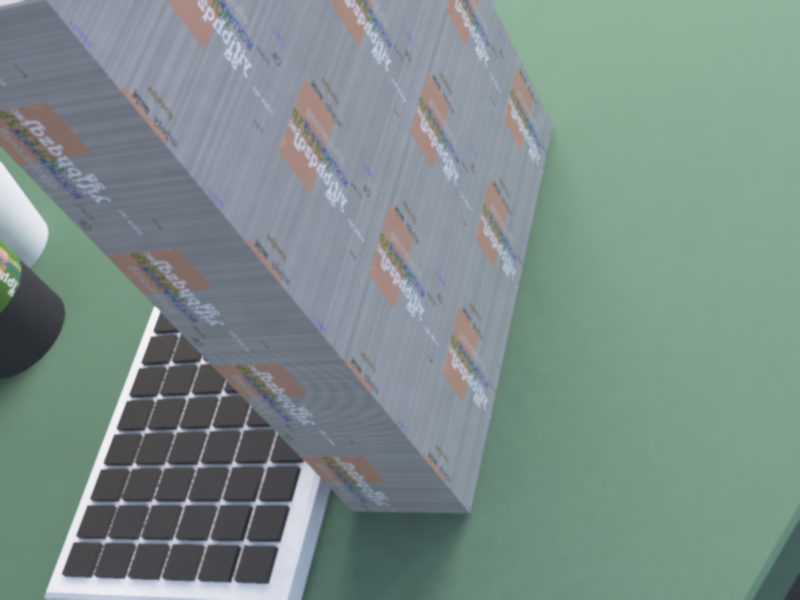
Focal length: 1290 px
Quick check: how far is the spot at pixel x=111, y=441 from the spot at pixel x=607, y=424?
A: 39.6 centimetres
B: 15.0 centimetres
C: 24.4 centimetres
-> C: 24.4 centimetres
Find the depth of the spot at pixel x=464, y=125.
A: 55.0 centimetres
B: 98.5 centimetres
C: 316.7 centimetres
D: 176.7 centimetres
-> A: 55.0 centimetres
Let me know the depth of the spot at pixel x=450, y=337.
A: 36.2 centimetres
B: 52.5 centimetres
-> B: 52.5 centimetres
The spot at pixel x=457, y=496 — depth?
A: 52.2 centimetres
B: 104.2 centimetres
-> A: 52.2 centimetres
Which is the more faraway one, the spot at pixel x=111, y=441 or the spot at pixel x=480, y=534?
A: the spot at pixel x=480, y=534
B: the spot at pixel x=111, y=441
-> B: the spot at pixel x=111, y=441
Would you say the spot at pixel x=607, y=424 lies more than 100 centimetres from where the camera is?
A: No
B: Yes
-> A: No
